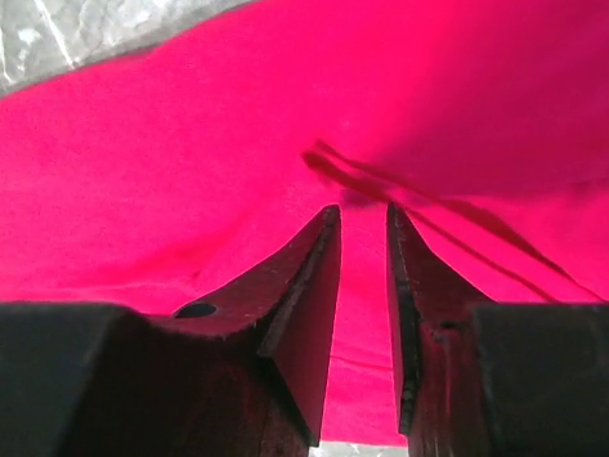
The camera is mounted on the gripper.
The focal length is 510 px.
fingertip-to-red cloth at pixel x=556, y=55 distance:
0.070 m
